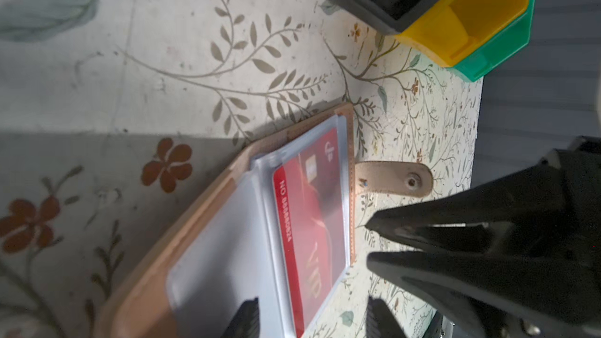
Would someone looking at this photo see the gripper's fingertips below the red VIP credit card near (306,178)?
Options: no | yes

yes

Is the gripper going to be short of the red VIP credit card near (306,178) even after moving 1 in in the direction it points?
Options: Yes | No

Yes

